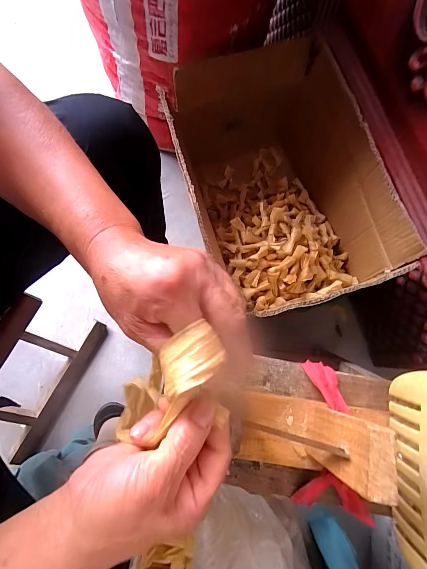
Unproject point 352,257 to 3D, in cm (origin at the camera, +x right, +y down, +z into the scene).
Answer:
(28.6, -5.6, 60.2)

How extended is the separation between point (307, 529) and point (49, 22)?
1565 millimetres

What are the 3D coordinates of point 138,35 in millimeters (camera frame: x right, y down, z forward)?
(-131, -433, 503)

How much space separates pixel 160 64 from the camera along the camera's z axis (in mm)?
546

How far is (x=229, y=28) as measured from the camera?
0.505m

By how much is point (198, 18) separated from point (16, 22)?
894 millimetres

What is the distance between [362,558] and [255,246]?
650 millimetres

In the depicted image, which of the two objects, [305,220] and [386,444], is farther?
[305,220]

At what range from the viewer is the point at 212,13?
1.519 ft

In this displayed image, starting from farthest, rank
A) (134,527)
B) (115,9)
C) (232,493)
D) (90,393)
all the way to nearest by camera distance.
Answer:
(90,393)
(115,9)
(232,493)
(134,527)

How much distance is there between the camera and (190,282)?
0.173 meters

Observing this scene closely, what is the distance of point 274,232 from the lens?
595 millimetres

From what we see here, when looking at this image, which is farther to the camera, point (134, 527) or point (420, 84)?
point (420, 84)

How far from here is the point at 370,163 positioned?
0.489m

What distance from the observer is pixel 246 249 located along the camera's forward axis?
0.561 meters

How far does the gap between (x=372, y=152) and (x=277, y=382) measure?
1.365 ft

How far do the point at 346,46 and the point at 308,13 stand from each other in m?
0.094

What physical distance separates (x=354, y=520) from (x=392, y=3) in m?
0.942

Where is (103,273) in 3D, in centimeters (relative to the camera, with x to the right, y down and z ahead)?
(-7.3, -0.7, 19.0)

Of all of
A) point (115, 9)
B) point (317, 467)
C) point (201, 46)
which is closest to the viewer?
point (317, 467)

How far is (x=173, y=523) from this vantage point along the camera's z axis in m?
0.172

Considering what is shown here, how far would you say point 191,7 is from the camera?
45.4 centimetres

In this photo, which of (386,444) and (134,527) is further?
(386,444)
